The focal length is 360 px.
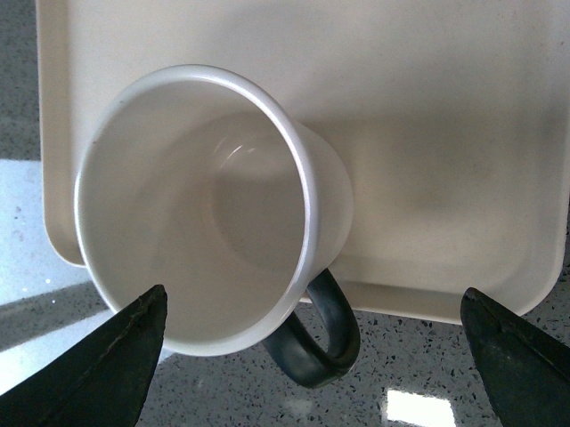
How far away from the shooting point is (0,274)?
270mm

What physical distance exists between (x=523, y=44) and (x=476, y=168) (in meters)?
0.054

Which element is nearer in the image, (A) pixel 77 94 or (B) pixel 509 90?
(B) pixel 509 90

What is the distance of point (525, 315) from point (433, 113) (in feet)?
0.321

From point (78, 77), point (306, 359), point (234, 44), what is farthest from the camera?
point (78, 77)

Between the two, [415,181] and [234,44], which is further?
[234,44]

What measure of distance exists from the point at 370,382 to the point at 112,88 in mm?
227

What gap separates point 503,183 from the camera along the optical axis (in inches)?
6.00

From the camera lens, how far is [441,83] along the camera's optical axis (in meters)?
0.159

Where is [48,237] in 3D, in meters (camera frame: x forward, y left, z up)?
(0.236, 0.159, -0.013)

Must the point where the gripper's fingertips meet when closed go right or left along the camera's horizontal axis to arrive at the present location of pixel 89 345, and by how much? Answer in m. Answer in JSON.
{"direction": "left", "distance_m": 0.048}

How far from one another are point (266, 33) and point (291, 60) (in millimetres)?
21

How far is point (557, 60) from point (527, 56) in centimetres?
1.1

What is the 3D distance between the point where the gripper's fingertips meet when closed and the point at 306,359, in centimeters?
3.0

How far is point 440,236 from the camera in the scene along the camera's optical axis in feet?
0.531

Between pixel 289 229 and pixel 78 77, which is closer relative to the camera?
pixel 289 229

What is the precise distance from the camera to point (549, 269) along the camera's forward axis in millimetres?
147

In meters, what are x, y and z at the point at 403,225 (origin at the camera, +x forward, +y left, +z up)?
(0.167, -0.055, -0.004)

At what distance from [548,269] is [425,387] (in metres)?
0.077

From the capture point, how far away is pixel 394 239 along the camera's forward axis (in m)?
0.169

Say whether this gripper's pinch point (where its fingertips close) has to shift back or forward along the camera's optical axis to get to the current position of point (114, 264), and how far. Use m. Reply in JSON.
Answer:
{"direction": "forward", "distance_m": 0.028}

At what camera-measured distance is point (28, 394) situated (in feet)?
0.199

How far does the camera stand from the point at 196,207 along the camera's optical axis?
188 millimetres

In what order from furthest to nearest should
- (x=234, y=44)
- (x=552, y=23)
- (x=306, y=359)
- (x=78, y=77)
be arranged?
(x=78, y=77), (x=234, y=44), (x=552, y=23), (x=306, y=359)

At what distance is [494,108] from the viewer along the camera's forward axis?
0.153 meters

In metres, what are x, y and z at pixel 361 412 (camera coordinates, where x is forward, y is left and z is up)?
(0.180, -0.039, -0.100)

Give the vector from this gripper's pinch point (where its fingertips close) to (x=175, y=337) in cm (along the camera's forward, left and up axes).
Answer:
(1.4, 4.3, -1.6)
